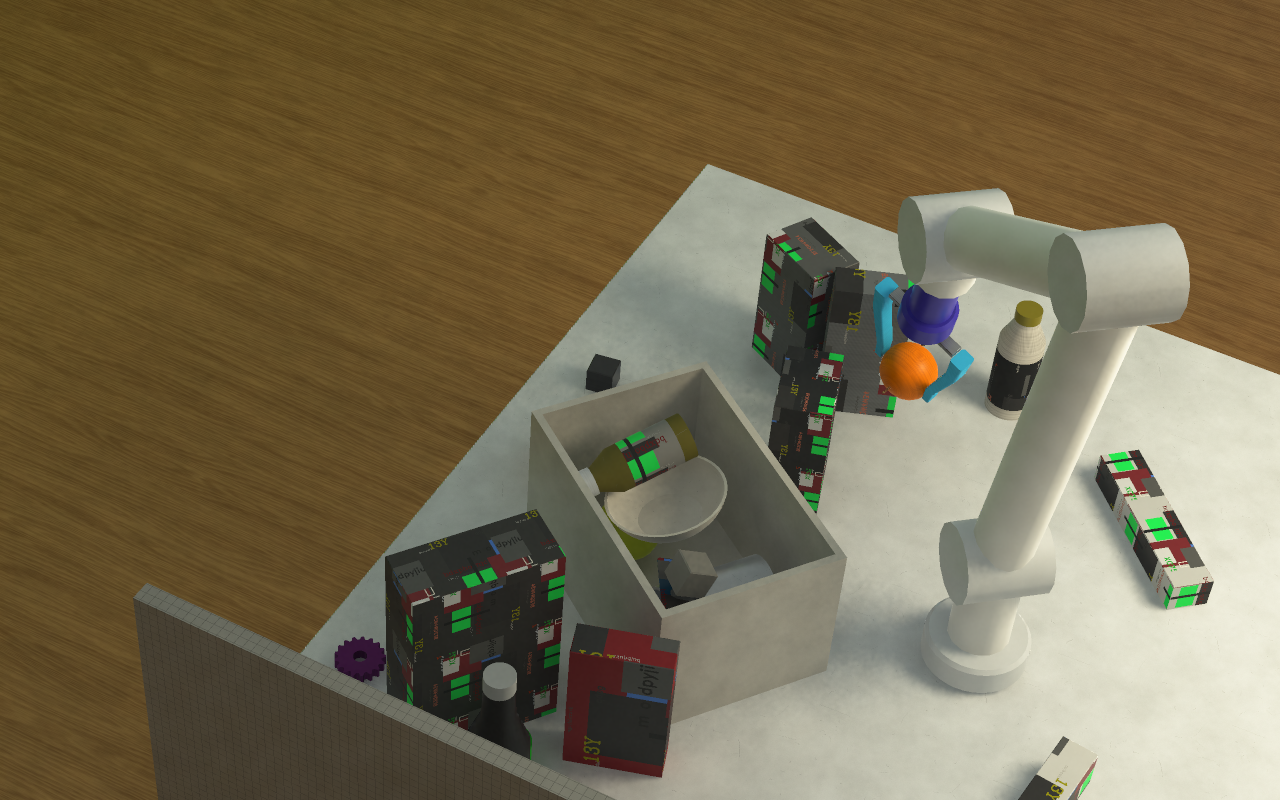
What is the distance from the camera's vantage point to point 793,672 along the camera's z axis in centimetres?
238.6

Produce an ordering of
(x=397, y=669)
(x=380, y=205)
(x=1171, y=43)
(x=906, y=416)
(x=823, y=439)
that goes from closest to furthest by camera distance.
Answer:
1. (x=397, y=669)
2. (x=823, y=439)
3. (x=906, y=416)
4. (x=380, y=205)
5. (x=1171, y=43)

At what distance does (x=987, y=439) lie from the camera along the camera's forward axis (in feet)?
8.762

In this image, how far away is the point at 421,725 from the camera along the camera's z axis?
6.414 feet

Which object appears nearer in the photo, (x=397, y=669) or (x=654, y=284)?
(x=397, y=669)

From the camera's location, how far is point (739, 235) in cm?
290.1

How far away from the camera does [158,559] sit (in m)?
3.455

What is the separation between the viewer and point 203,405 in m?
3.690

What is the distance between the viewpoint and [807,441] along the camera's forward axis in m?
2.477

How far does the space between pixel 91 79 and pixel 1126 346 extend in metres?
2.703

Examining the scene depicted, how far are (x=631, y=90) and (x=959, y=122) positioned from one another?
60.3 cm

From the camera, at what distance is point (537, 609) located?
2226mm

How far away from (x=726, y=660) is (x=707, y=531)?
0.247 m

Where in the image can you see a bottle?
(641, 457)

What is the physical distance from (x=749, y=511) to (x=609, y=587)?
0.203 metres

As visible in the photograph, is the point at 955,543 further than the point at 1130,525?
No

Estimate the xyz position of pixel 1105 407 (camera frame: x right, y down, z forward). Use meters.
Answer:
(0.533, 0.009, 2.721)

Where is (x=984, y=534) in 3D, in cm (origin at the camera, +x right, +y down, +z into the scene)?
(33.0, 12.9, 227.7)
